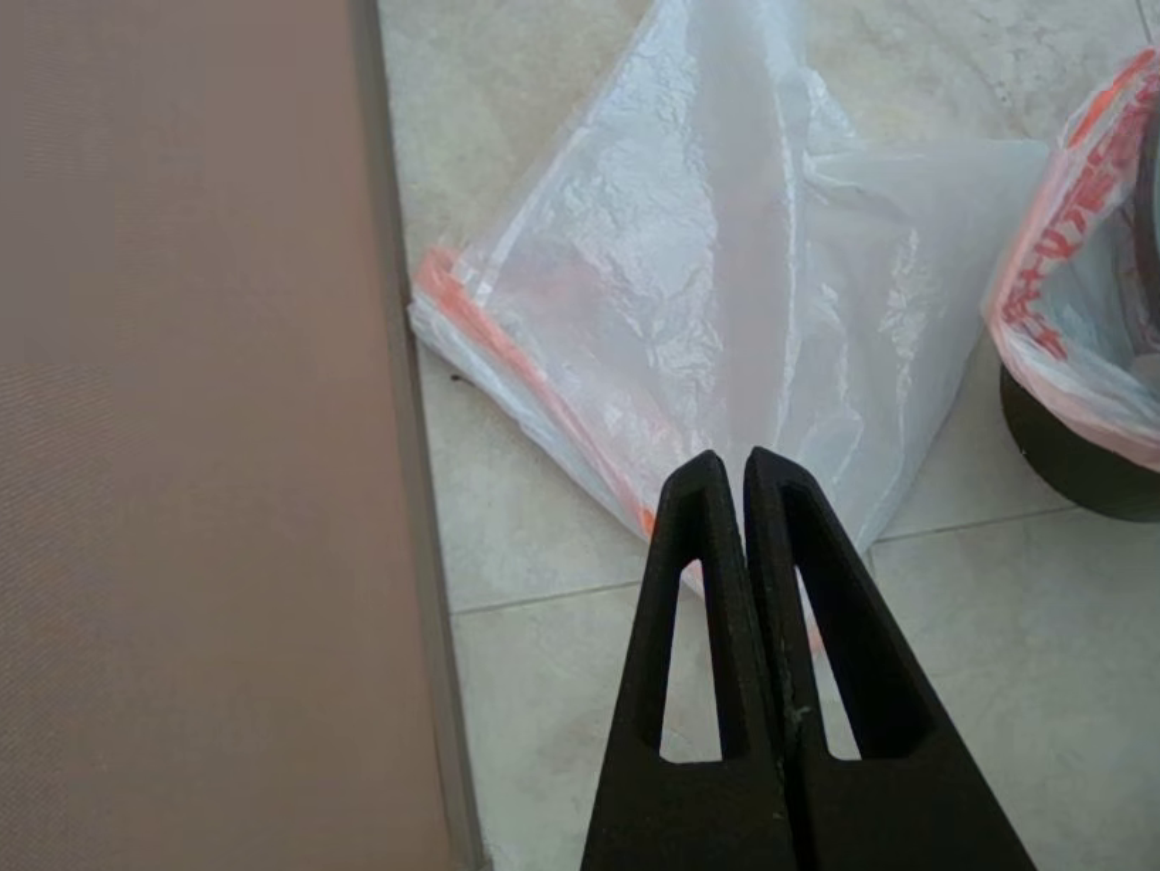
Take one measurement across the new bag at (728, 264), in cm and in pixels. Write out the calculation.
Actual span ≈ 36.0 cm
Endpoints: (594, 499), (829, 91)
Apparent span = √((829 − 594)² + (499 − 91)²) = 471 px
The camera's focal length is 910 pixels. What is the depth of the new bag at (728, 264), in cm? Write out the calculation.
Depth = focal length × actual span ÷ apparent span = 910 × 36.0 ÷ 471 = 69.6 cm
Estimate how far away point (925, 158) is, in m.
0.698
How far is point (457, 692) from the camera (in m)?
0.643
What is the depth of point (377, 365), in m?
0.621
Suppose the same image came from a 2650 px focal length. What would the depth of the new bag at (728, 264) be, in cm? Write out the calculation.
Depth = focal length × actual span ÷ apparent span = 2650 × 36.0 ÷ 471 = 202.5 cm
